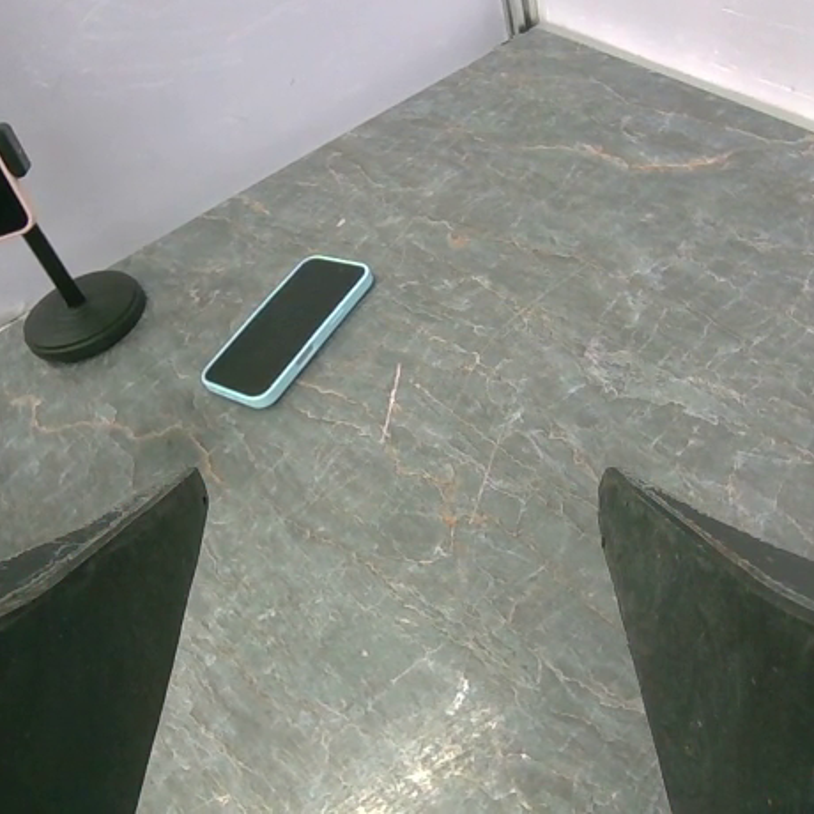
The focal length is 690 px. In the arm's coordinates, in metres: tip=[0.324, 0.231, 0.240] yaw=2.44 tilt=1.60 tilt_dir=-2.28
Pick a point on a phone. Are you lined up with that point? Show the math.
Phone: pixel (262, 358)
Spot straight below the gripper: (532, 762)
Gap right in the picture ≈ -0.168 m
Gap up in the picture ≈ 0.287 m
Picture right, in the arm's axes = (cos(yaw), sin(yaw)) = (cos(2.44), sin(2.44)) = (-0.764, 0.645)
Picture up, in the arm's axes = (-sin(yaw), cos(yaw)) = (-0.645, -0.764)
Move = gap right · picture right + gap up · picture up = -0.168 · (-0.764, 0.645) + 0.287 · (-0.645, -0.764) = (-0.057, -0.328) m
Goal = tip + move = (0.324, 0.231) + (-0.057, -0.328) = (0.267, -0.097) m
Length of the move = √((-0.057)² + (-0.328)²) = 0.333 m
Lined up (within 0.02 m)? 0.333 ≥ 0.02, so no
